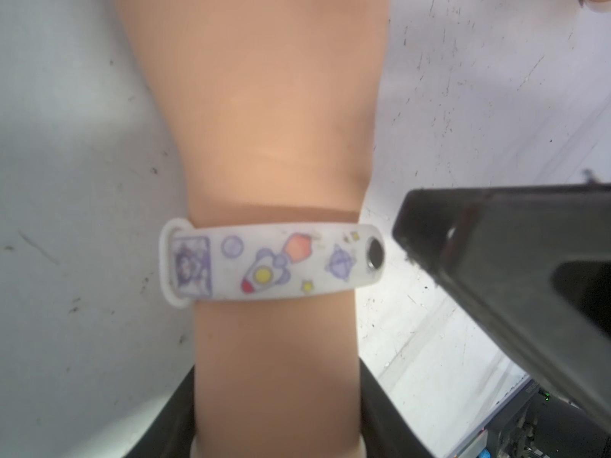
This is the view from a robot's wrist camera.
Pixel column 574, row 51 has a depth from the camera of 27 cm.
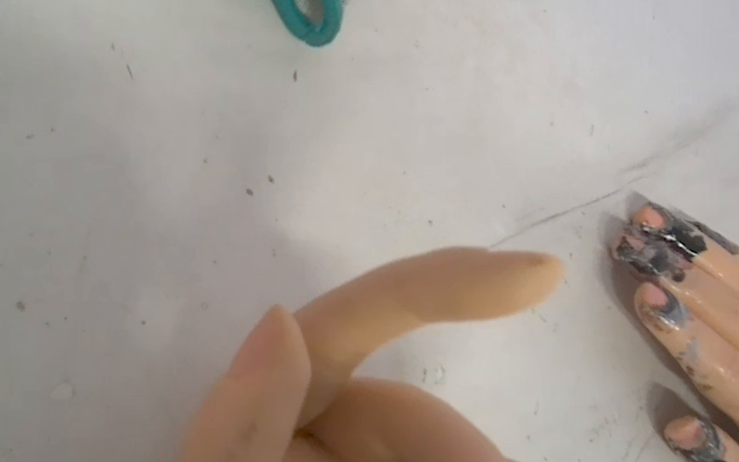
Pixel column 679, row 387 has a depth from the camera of 28 cm.
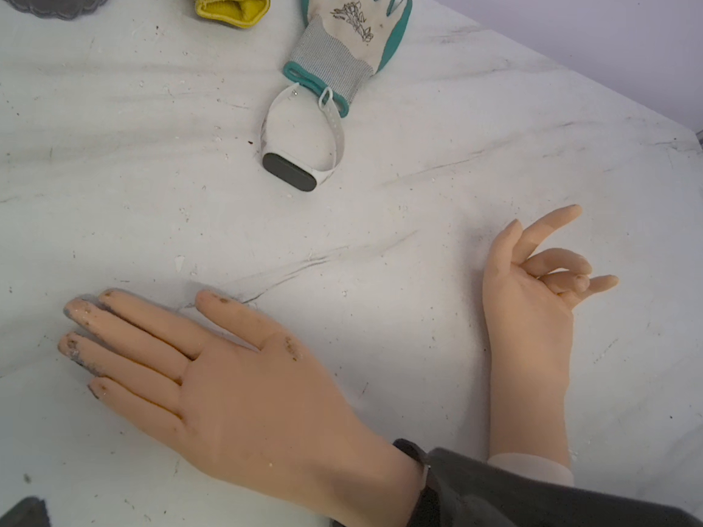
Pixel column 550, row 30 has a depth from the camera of 65 cm.
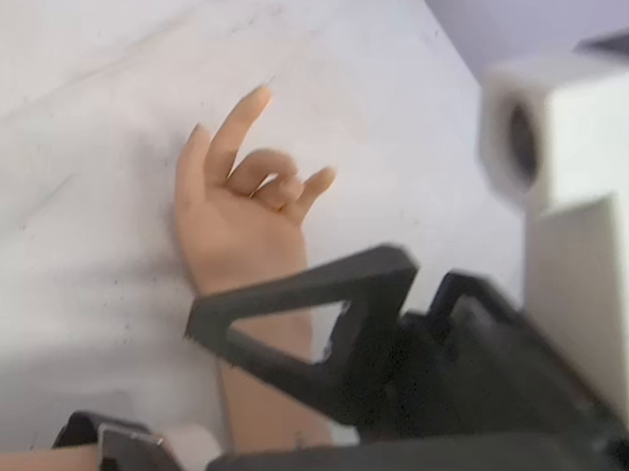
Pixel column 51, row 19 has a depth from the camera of 38 cm.
